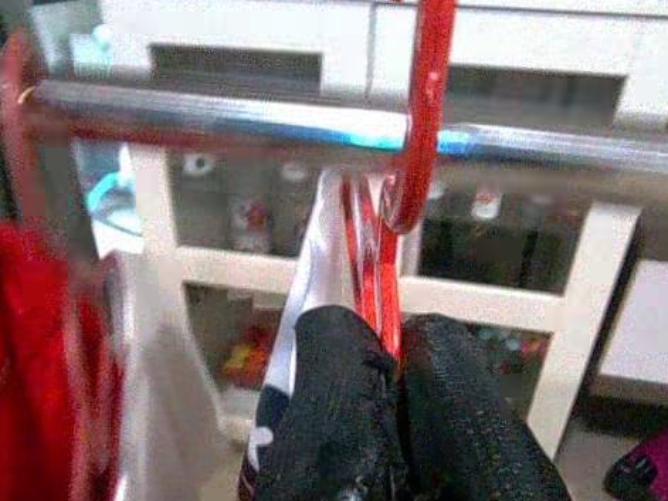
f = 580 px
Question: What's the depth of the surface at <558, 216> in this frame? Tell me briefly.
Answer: The z-distance from the camera to the surface at <558, 216> is 0.791 m.

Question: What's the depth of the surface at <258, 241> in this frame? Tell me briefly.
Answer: The z-distance from the camera to the surface at <258, 241> is 0.938 m.

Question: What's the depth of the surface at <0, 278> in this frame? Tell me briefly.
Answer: The z-distance from the camera to the surface at <0, 278> is 0.290 m.

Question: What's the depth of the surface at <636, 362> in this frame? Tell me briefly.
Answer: The z-distance from the camera to the surface at <636, 362> is 0.848 m.

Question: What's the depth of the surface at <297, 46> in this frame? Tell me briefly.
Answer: The z-distance from the camera to the surface at <297, 46> is 0.713 m.

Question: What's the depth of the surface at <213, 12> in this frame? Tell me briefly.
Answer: The z-distance from the camera to the surface at <213, 12> is 0.711 m.

